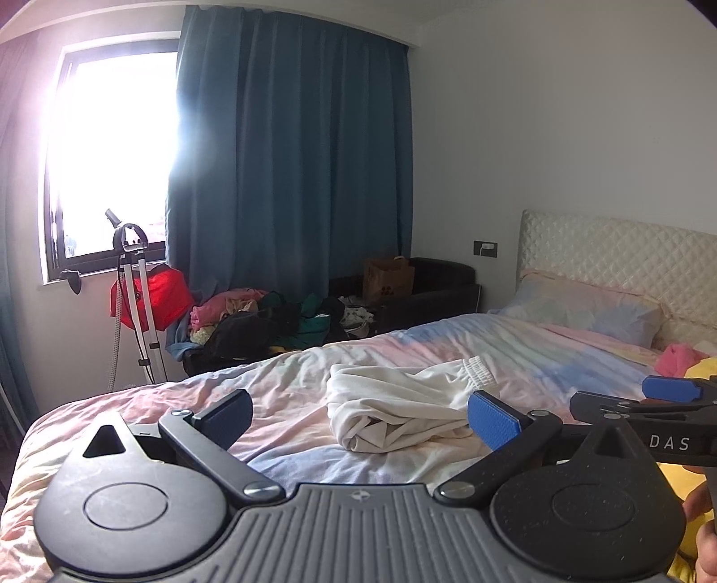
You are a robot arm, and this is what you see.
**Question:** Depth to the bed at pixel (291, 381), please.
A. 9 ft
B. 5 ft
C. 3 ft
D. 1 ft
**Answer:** C

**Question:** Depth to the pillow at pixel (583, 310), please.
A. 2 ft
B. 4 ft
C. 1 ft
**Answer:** B

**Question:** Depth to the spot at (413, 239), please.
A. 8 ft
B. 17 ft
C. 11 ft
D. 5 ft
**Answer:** A

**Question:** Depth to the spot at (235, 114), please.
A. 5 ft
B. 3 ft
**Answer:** A

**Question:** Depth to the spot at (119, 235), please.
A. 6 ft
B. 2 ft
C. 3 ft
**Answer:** C

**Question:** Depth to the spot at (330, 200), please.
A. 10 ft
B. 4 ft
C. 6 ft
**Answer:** C

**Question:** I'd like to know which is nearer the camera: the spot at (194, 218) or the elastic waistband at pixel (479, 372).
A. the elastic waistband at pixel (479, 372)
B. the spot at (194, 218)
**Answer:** A

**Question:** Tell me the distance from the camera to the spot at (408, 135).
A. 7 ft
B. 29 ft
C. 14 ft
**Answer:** A

